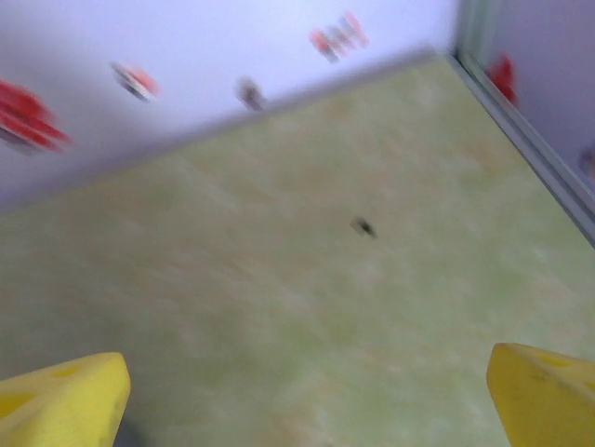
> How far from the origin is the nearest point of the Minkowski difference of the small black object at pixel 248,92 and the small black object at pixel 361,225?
239 mm
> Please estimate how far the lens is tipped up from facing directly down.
33 degrees
